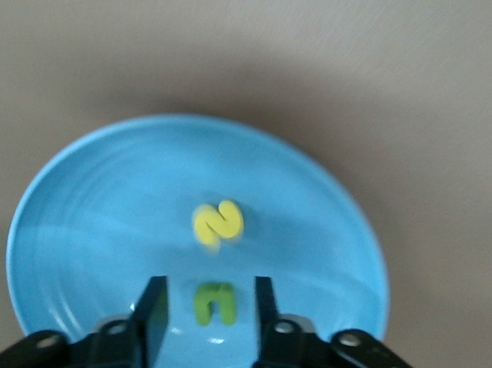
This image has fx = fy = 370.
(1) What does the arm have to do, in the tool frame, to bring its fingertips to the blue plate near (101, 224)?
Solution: Move the gripper 2.4in to the left, 0.9in up and 1.6in forward.
